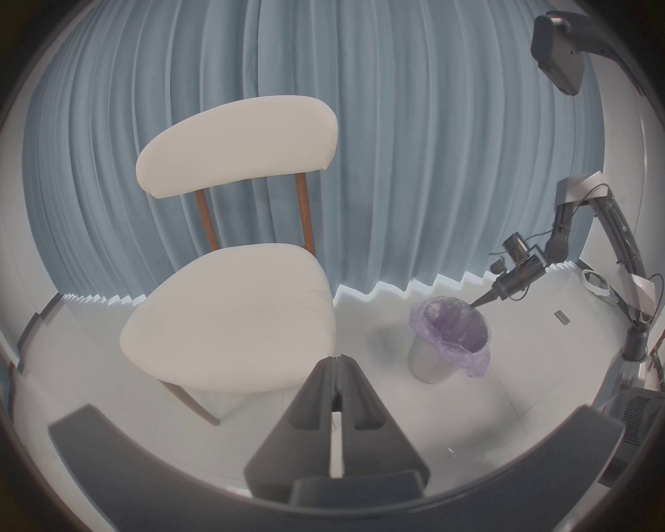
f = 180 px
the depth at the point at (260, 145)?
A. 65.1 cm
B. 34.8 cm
B.
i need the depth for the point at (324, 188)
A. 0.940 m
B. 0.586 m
B.
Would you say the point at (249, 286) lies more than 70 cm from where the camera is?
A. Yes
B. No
B.
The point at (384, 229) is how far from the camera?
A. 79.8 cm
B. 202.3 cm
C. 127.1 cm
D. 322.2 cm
A.
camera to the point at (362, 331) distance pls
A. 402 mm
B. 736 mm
B.
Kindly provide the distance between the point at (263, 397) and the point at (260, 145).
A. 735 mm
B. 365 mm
A.
